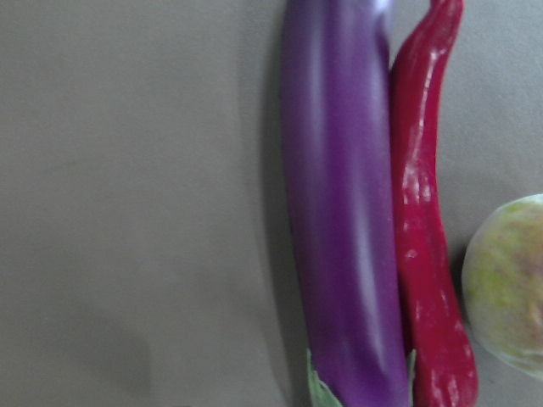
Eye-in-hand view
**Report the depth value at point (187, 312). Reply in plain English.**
Point (187, 312) lies at roughly 16.9cm from the camera.

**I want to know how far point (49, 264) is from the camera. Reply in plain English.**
The estimated depth of point (49, 264) from the camera is 15.9cm.

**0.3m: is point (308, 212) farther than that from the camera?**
no

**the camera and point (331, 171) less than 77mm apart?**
no

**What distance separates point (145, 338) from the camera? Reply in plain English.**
The range from the camera to point (145, 338) is 16.6cm.

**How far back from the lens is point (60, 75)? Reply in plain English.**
Point (60, 75) has a depth from the camera of 15.9cm.

